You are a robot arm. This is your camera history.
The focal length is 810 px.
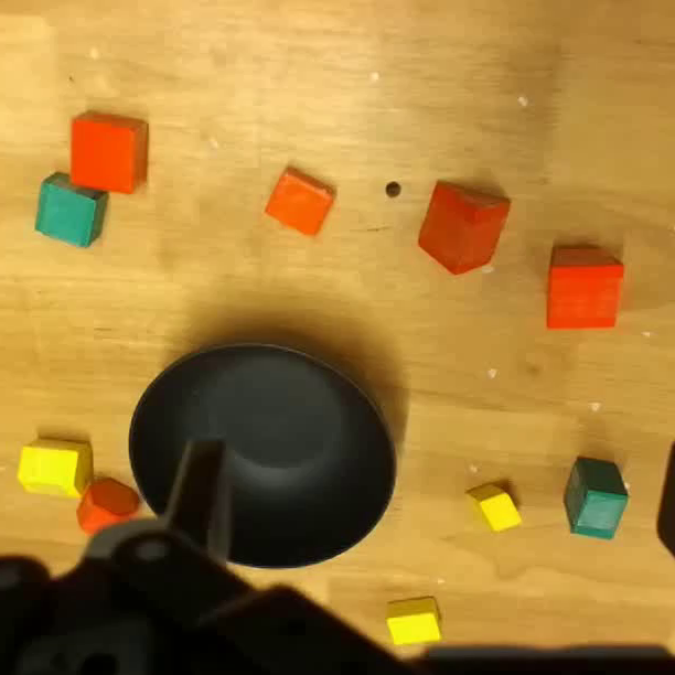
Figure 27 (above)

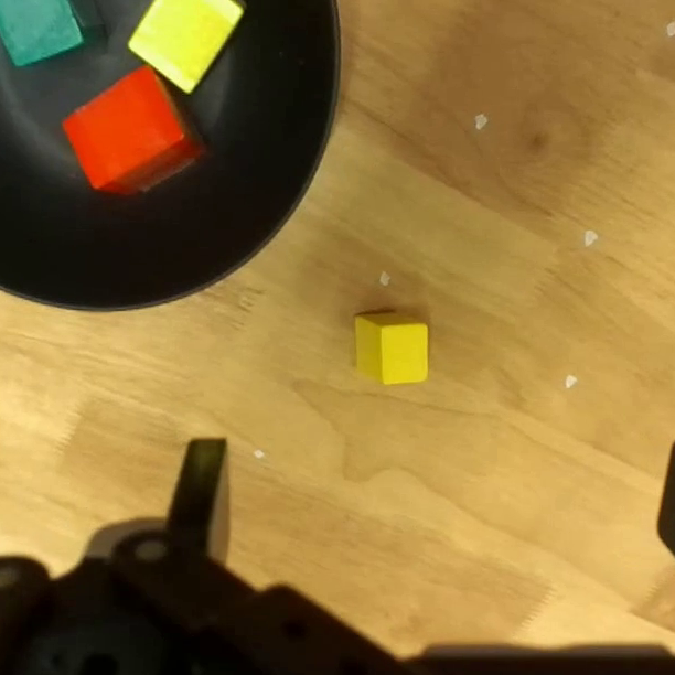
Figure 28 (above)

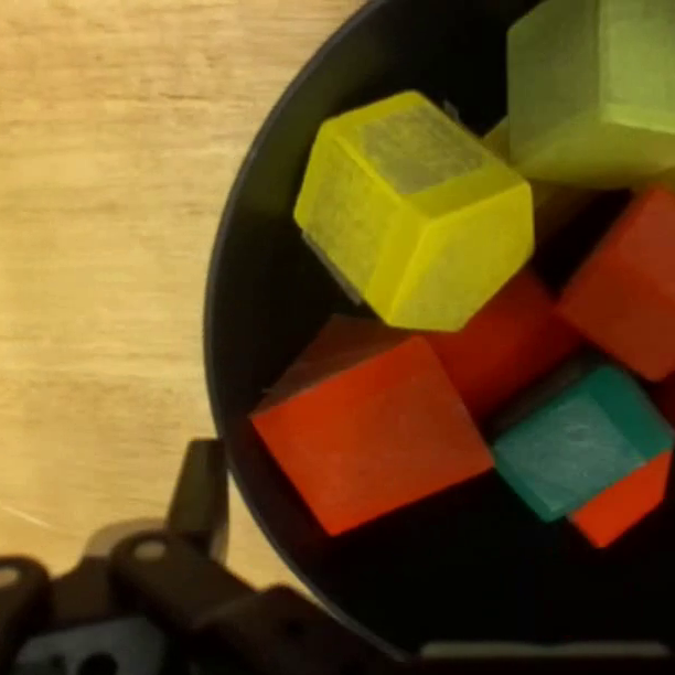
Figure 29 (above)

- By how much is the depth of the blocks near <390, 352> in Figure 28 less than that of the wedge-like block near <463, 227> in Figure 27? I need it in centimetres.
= 9.5
